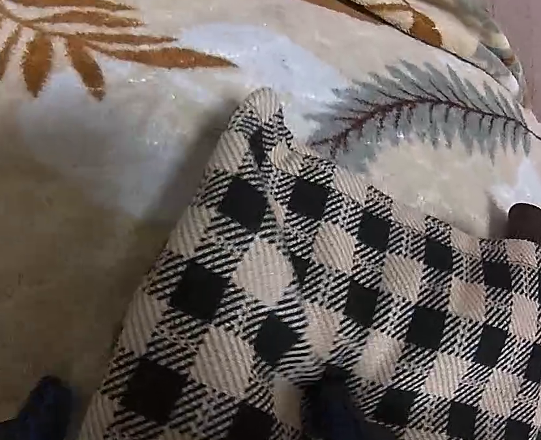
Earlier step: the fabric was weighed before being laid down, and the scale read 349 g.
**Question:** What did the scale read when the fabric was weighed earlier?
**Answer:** The scale read 349 g.

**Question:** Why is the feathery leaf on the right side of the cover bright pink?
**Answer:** It isn't pink; that feathery leaf is grey with a dark reddish-brown stem.

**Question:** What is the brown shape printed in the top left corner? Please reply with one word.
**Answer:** Leaf

**Question:** How much distance lies between the checked cloth @ (295, 350) and pixel (154, 67), point to point in millimetres? Just the number.
**Answer:** 111

**Question:** Guess how far pixel (81, 115) is from the lens. [millimetres] Just the number.
**Answer:** 120

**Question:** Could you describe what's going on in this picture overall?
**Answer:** A piece of black and cream checked fabric lies with a pointed corner on a soft, pale cover decorated with leaf shapes. Dark tips, probably the gripper's, show along the bottom edge.

